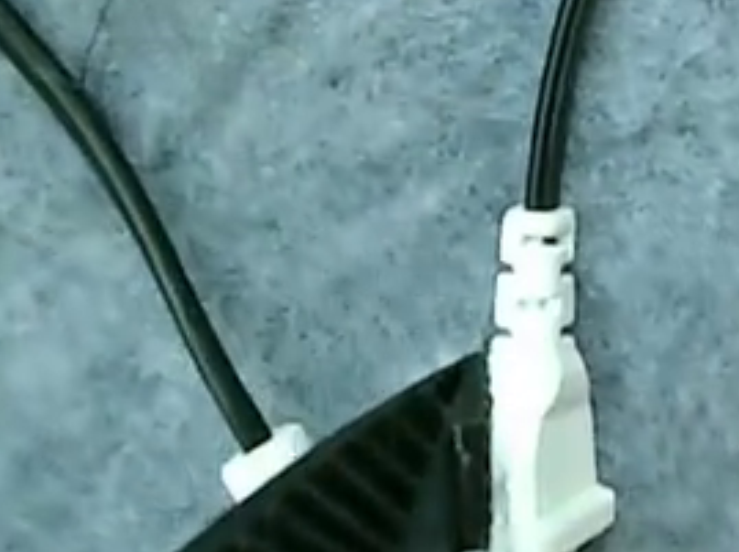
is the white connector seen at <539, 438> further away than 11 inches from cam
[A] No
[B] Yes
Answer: [A] No
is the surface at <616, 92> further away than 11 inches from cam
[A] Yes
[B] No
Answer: [B] No
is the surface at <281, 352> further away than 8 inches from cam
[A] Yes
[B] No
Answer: [B] No
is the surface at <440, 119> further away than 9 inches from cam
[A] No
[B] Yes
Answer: [A] No
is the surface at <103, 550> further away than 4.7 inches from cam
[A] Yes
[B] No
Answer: [A] Yes
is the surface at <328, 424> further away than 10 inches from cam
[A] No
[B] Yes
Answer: [A] No
